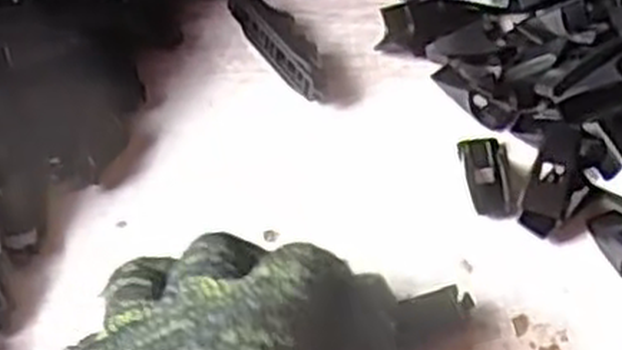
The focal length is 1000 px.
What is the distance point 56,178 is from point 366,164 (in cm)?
13.6

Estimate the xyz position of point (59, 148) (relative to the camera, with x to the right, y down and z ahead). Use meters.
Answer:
(-0.111, -0.012, 0.442)

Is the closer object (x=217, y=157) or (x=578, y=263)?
(x=578, y=263)

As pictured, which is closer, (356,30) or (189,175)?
(189,175)

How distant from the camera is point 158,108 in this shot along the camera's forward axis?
1.547ft

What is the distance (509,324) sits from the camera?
15.26 inches

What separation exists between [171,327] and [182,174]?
135mm

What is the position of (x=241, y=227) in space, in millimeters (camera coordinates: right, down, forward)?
(-30, 22, 430)

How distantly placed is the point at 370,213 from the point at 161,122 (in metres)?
0.111

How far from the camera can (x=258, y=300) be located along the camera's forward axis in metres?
0.321

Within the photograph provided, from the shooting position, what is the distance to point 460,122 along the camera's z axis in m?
0.446

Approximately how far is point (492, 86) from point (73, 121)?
189mm

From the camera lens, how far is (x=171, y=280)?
1.156 ft

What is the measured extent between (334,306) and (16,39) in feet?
0.652

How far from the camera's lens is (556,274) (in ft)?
1.308

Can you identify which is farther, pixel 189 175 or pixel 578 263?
pixel 189 175

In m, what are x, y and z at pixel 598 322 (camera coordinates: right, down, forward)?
(0.111, 0.057, 0.386)

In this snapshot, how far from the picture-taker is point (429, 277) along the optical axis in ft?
1.331

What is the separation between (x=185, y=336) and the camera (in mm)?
320

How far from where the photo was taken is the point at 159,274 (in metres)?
0.359

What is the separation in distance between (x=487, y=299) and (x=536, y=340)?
0.025 meters

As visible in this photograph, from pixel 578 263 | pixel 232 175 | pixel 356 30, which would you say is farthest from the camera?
pixel 356 30

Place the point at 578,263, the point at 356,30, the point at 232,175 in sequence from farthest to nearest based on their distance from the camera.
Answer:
the point at 356,30 > the point at 232,175 > the point at 578,263
